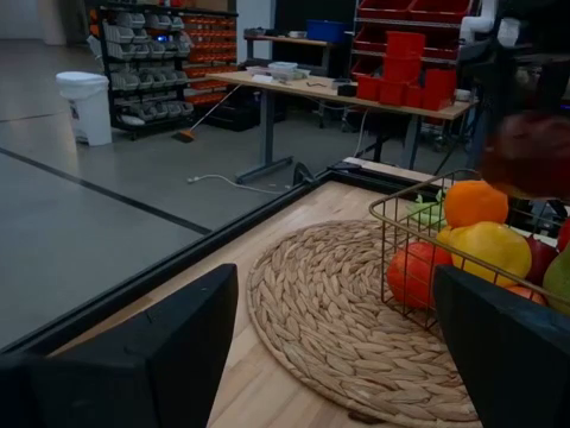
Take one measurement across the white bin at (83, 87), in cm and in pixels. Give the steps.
Physical span: about 60.5 cm
Opposite edges: (81, 73), (86, 142)
Span in the image = sqrt((86 - 81)^2 + (142 - 73)^2) = 69 px
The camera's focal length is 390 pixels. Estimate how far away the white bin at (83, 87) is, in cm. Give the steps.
Distance from the camera = focal length * physical span / span in the image = 390 * 60.5 / 69 = 342.0 cm
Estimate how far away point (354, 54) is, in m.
4.346
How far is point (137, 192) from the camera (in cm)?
280.2
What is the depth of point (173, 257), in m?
0.507
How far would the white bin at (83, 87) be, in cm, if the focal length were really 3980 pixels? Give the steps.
Distance from the camera = focal length * physical span / span in the image = 3980 * 60.5 / 69 = 3489.7 cm
